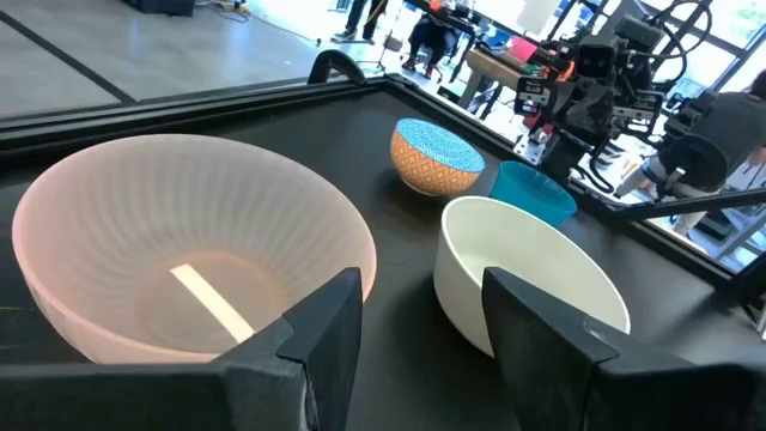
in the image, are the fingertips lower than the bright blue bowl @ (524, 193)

yes

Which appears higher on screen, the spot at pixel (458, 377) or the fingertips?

the fingertips

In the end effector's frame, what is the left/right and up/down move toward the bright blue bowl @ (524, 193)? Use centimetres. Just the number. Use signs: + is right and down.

(15.8, 7.6)

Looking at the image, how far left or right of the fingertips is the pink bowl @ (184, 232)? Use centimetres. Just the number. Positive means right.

-14.7

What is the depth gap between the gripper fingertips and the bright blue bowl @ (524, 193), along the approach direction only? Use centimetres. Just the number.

36.0

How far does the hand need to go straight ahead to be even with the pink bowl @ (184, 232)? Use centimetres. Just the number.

14.6

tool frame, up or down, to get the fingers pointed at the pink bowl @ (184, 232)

down

